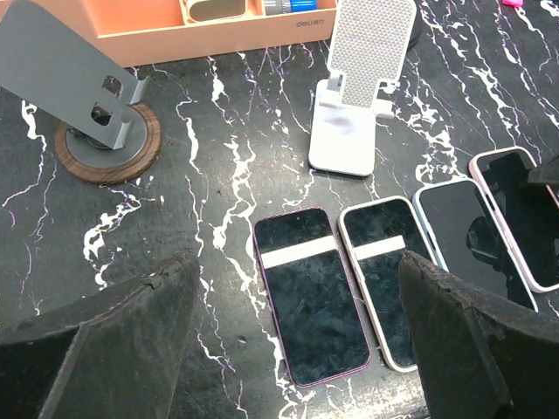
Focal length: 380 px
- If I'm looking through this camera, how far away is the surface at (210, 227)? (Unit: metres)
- About 0.346m.
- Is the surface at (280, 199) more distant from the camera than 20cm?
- Yes.
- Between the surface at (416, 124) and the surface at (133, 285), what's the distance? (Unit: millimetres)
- About 377mm.
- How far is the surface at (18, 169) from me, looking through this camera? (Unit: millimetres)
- About 350mm.
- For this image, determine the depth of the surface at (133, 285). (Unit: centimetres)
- About 10.4cm.
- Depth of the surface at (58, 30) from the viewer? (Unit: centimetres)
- About 27.8cm.
